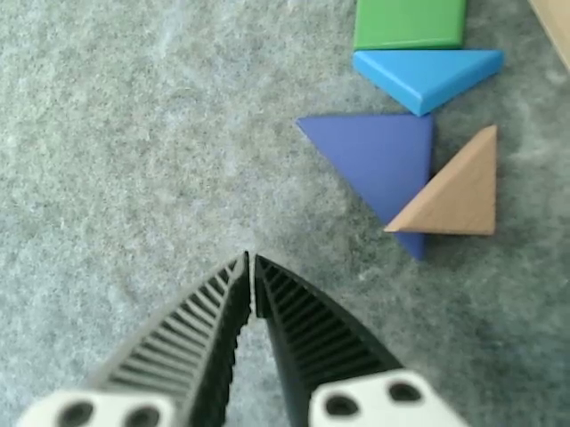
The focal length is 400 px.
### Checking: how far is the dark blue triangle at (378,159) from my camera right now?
12.7 cm

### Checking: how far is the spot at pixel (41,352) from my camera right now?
15.9 cm

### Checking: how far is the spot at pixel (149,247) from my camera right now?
15.0 cm

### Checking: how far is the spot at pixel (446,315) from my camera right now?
12.4 cm

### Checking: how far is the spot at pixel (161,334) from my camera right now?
9.2 cm

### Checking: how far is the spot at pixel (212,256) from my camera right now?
14.4 cm

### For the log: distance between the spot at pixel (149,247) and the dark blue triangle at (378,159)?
8.8 cm

